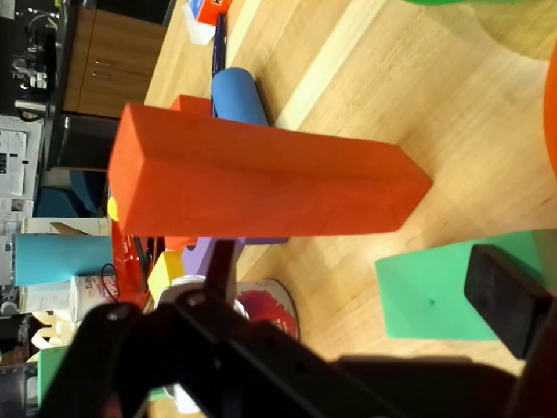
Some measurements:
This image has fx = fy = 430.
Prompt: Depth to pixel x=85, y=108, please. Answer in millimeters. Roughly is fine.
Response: 3383

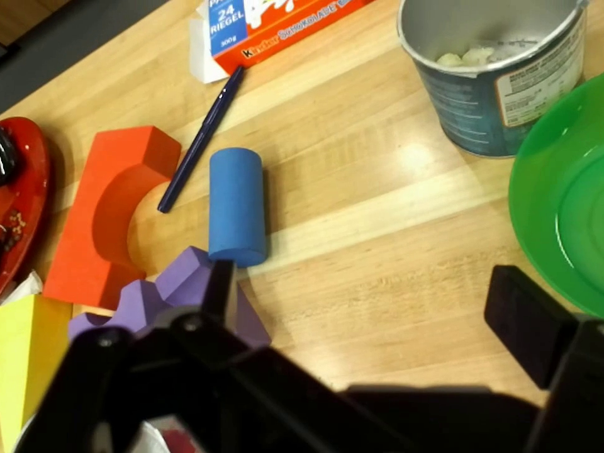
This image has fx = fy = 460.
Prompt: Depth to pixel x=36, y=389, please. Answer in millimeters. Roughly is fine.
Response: 353

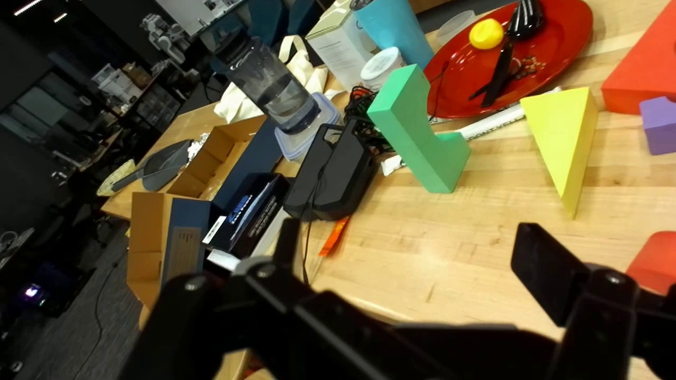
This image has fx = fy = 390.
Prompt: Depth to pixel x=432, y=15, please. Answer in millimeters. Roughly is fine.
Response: 3412

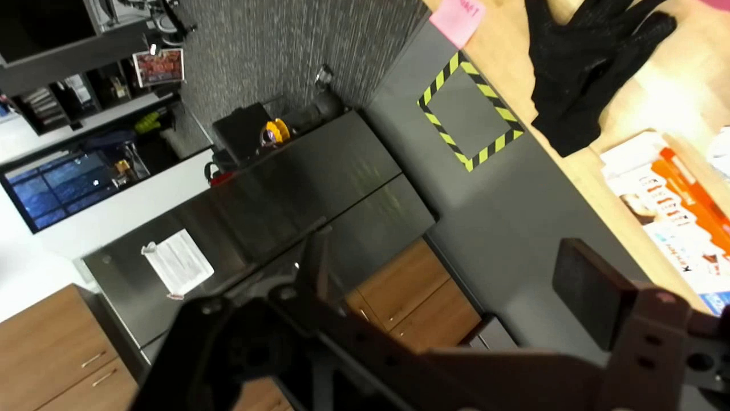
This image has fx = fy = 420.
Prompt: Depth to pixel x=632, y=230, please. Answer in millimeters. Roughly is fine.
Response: 637

